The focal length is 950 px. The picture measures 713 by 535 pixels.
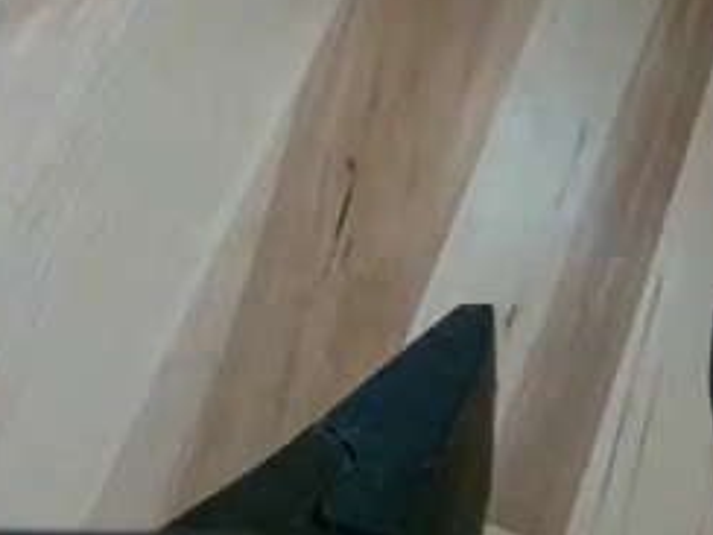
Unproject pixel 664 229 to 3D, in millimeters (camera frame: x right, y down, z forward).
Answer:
(69, -8, 203)

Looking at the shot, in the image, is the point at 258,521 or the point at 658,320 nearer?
the point at 258,521

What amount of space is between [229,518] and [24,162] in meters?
0.168

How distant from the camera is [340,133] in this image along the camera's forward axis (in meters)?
0.213

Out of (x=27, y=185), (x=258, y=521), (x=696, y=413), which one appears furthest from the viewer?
(x=27, y=185)

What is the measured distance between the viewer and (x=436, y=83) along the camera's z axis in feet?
0.703

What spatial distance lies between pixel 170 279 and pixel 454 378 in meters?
0.131

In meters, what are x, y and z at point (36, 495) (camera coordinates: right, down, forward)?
(-0.059, 0.043, 0.198)

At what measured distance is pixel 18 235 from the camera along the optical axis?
0.211 m

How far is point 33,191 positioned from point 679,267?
0.139 m

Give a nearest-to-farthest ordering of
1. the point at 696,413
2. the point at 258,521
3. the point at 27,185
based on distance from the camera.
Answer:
the point at 258,521, the point at 696,413, the point at 27,185

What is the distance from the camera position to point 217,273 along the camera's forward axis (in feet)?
0.677

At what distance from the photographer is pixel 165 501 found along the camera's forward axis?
7.72 inches

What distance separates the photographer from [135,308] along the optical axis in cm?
20.6

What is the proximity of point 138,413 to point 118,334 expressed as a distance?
0.054 feet

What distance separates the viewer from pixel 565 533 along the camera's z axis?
18.9cm

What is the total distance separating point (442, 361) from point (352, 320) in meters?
0.114

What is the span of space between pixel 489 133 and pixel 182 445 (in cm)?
9.1

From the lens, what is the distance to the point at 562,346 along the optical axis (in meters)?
0.198

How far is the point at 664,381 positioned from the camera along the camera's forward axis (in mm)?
195

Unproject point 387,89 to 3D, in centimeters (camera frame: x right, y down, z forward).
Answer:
(0.7, -4.0, 21.4)

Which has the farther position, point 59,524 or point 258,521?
point 59,524
